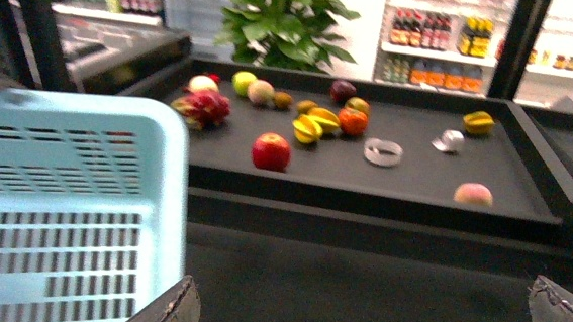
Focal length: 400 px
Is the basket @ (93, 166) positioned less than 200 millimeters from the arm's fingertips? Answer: No.
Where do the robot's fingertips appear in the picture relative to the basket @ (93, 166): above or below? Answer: Below.
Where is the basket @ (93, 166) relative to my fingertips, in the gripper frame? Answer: Left: 249 millimeters, down: 112 millimeters and forward: 300 millimeters.
